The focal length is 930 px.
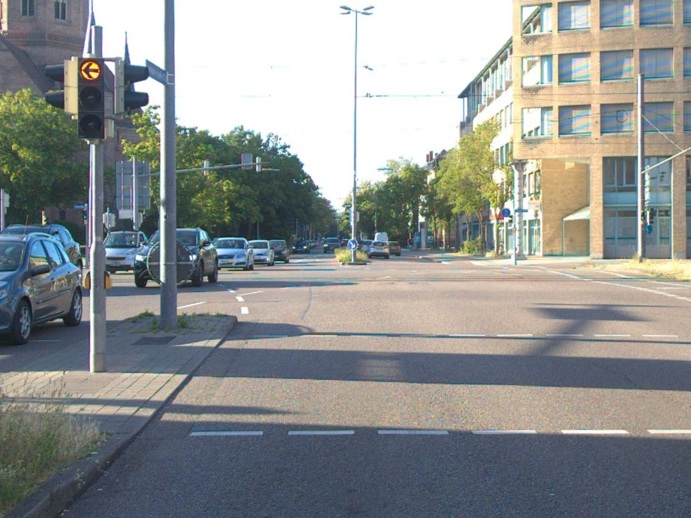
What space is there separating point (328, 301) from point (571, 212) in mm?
59867

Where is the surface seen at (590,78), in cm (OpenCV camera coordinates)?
(1713, -1204, 6439)

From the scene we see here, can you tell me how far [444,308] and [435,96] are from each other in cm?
1347

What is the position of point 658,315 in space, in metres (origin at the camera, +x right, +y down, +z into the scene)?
(5.42, 0.94, 15.99)

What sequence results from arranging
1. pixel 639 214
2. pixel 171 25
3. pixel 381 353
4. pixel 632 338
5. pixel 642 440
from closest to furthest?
pixel 642 440 → pixel 381 353 → pixel 632 338 → pixel 171 25 → pixel 639 214

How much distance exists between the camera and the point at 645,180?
60.3 m

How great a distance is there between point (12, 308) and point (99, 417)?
5.85 metres

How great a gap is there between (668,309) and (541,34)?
51.9 meters

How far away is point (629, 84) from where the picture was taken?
63.5 m

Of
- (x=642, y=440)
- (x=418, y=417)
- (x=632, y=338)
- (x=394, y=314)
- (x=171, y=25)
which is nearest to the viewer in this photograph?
(x=642, y=440)

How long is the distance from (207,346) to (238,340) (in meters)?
0.88

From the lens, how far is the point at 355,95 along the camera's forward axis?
55.4 metres

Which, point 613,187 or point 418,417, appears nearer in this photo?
point 418,417

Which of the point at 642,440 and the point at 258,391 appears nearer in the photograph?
the point at 642,440

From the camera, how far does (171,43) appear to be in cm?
1372

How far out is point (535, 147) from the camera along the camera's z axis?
65.9 metres

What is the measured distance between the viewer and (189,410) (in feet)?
26.5

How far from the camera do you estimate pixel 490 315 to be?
15.9m

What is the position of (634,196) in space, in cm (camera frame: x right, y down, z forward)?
(2019, -415, 6430)

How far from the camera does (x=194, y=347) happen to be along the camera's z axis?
39.3ft

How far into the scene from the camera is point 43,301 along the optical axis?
13.7 metres

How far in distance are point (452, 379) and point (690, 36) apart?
2345 inches

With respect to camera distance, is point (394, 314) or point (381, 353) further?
point (394, 314)
